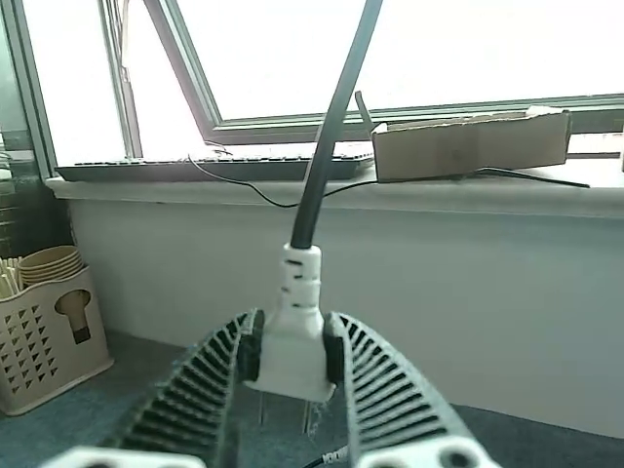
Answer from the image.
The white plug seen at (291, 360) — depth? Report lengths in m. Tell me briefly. Close to 0.119 metres.
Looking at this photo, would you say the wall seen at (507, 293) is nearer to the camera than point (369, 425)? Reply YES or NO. NO
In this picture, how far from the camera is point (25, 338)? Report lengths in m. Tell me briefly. Roughly 0.536 metres from the viewpoint.
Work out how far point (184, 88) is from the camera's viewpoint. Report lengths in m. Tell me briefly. I'd say 0.848 metres.
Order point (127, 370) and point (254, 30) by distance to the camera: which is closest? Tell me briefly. Point (127, 370) is nearer the lens.
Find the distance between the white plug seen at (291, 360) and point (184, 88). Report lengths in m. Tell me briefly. 0.835 metres
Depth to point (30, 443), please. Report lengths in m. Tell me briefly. It's 0.483 metres away.
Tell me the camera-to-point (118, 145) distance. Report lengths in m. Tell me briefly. I'd estimate 0.764 metres.
